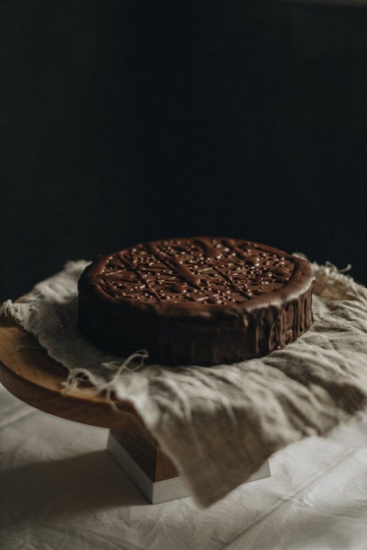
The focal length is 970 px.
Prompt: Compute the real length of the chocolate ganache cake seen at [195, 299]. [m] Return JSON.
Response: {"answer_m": 0.200}

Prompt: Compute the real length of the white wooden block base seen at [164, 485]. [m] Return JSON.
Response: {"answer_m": 0.142}

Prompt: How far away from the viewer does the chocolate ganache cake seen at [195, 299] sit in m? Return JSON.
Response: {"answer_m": 0.820}

